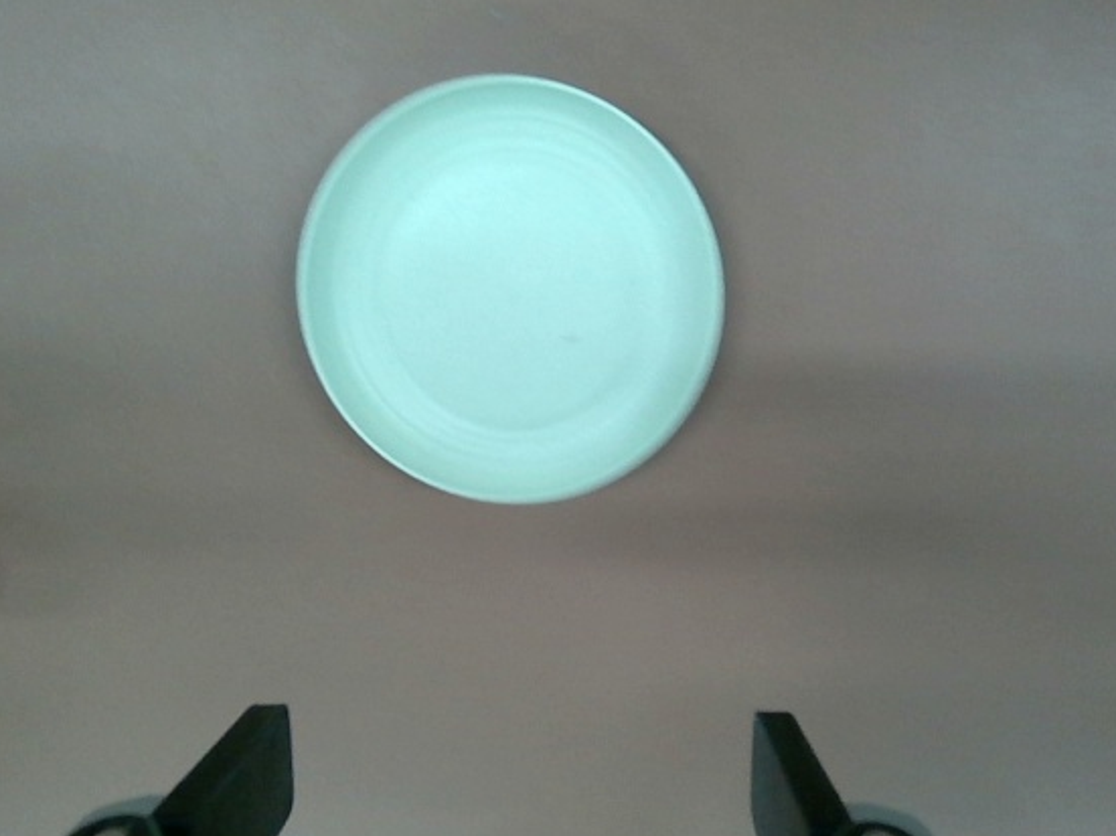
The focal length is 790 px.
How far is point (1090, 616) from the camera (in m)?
0.495
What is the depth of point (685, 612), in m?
0.497
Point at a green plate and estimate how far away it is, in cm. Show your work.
Pixel: (511, 286)
Opposite edges: (296, 289), (724, 289)
Apparent size = 724 − 296 = 428 px
True size ≈ 22.8 cm
Depth = focal length × true size ÷ apparent size = 790 × 22.8 ÷ 428 = 42.1 cm
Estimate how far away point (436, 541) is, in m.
0.486
